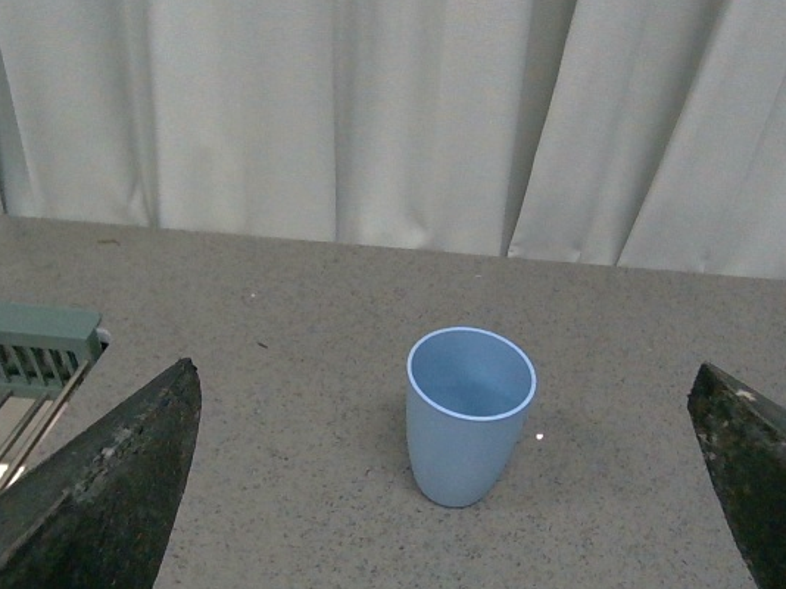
The width of the blue cup is 2.8 inches.
From one end to the other, the blue cup is roughly 4.6 inches.
Relative to the camera, the blue cup sits at a depth of 16.1 inches.
